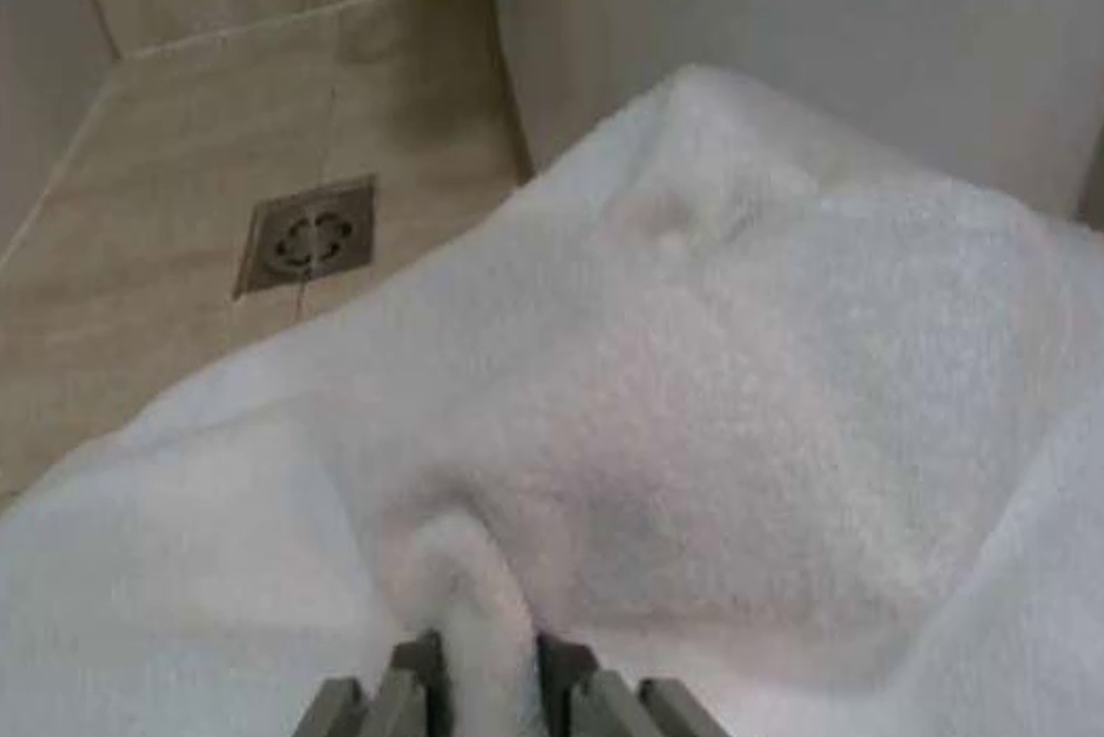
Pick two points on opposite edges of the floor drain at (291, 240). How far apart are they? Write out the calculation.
True size ≈ 9.7 cm
Opposite edges: (243, 253), (374, 218)
Size in the image = sqrt((374 - 243)^2 + (253 - 218)^2) = 136 px
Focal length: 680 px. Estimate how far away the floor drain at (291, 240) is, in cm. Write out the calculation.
Distance = focal length * true size / size in the image = 680 * 9.7 / 136 = 48.5 cm
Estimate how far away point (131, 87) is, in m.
0.697
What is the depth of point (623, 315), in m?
0.208
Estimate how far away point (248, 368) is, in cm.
31.4
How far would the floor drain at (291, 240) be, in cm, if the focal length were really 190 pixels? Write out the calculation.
Distance = focal length * true size / size in the image = 190 * 9.7 / 136 = 13.6 cm
